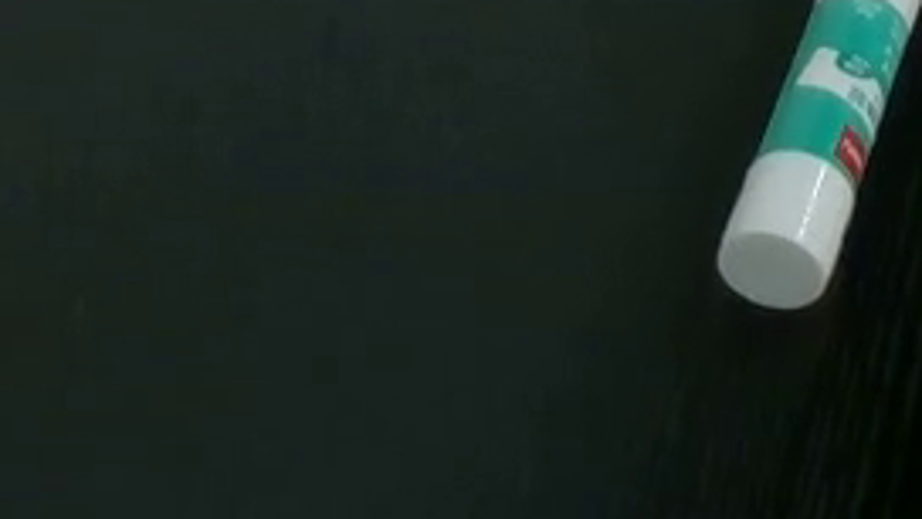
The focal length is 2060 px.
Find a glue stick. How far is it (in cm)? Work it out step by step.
Location: (781, 242)
Edge pixels: (775, 113), (871, 145)
Size in the image = sqrt((871 - 775)^2 + (145 - 113)^2) = 101 px
Physical size: about 1.9 cm
Depth = focal length * physical size / size in the image = 2060 * 1.9 / 101 = 38.8 cm
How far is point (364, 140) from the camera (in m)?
0.411
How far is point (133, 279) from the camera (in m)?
0.386
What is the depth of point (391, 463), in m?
0.351
